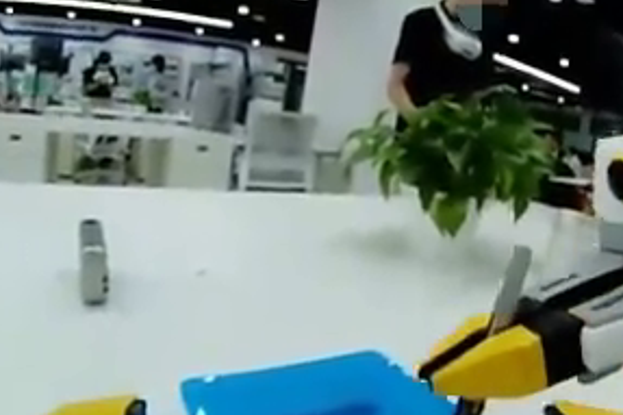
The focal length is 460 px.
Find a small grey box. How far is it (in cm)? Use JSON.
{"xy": [92, 231], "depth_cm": 48.4}
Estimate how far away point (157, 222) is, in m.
0.804
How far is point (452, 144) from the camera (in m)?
0.748
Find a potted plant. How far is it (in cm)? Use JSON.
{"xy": [478, 151], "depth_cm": 74.7}
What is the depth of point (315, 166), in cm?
312.8
